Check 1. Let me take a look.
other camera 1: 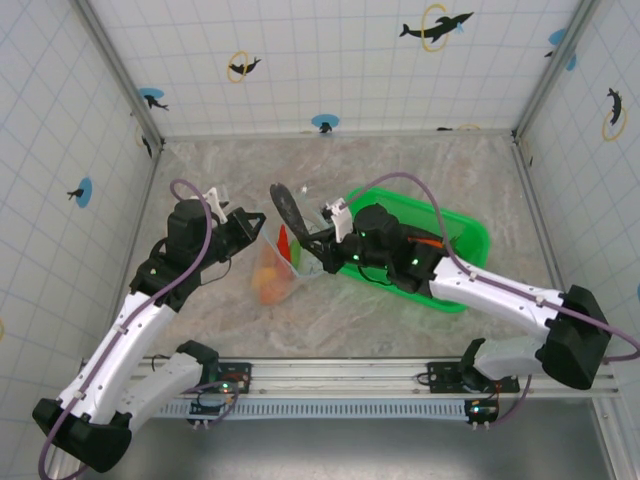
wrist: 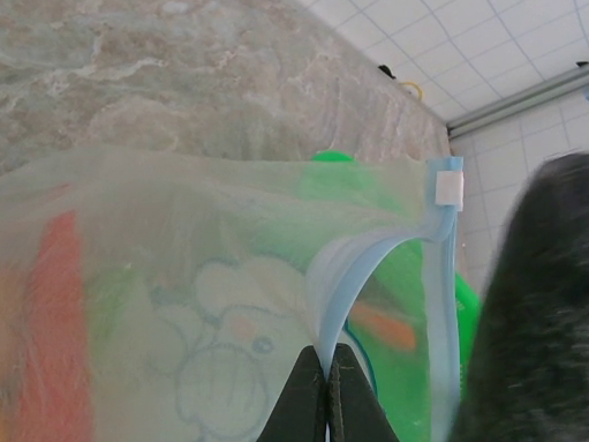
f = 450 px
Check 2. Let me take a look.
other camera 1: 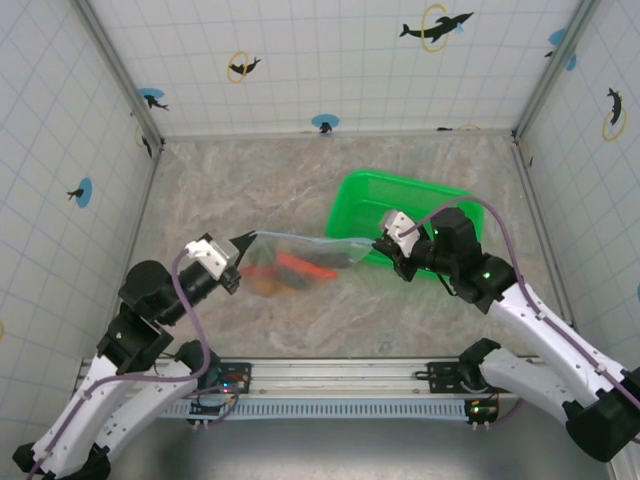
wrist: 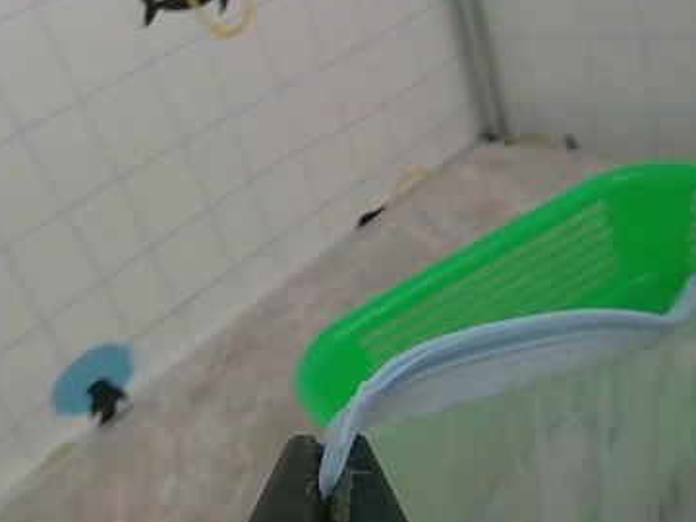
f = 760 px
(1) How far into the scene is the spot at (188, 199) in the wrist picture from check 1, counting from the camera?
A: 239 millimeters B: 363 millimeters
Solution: B
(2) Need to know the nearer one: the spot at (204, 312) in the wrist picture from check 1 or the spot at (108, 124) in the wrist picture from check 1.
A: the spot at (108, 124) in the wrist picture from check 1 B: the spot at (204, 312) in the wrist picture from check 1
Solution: B
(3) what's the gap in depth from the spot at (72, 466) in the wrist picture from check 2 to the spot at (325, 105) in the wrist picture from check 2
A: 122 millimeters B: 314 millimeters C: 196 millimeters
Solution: C
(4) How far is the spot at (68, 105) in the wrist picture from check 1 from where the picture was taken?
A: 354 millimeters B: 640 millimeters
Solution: A
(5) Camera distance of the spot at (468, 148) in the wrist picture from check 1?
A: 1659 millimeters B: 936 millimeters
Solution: B
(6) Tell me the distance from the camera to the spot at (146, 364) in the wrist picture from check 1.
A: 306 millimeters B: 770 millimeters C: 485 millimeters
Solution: A
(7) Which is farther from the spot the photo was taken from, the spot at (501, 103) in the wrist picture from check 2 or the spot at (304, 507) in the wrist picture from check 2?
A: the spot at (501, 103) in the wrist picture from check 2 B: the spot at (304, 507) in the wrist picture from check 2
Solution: A
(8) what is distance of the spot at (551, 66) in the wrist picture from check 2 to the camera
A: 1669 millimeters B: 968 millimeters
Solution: B
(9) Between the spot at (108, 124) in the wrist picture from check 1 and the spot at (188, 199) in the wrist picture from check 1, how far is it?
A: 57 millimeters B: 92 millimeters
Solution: B
